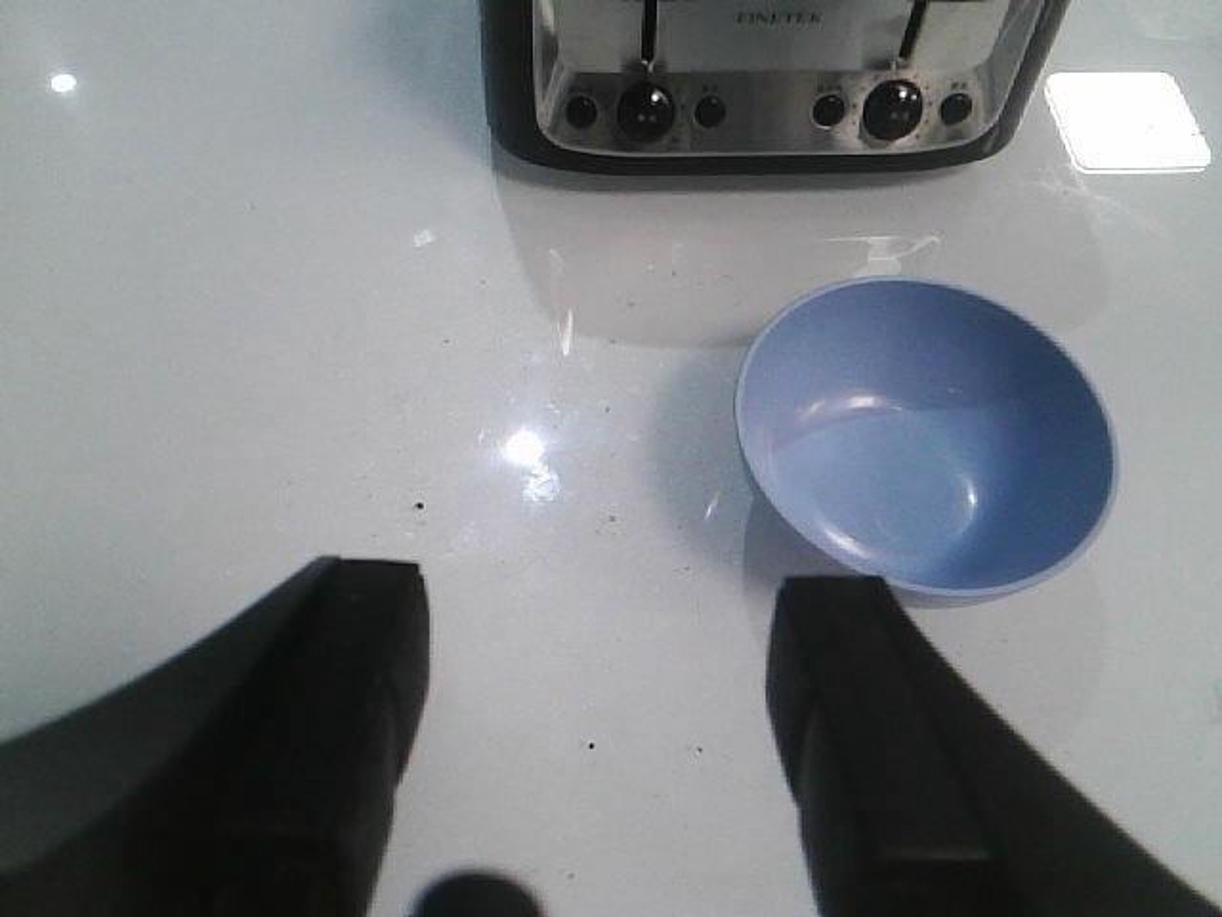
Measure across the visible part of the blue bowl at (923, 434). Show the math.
Real size ≈ 13.2 cm
Opposite edges: (743, 363), (1107, 508)
Apparent size = √((1107 - 743)² + (508 - 363)²) = 392 px
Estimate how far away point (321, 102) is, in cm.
50.8
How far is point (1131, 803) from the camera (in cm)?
31.9
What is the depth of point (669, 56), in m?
0.419
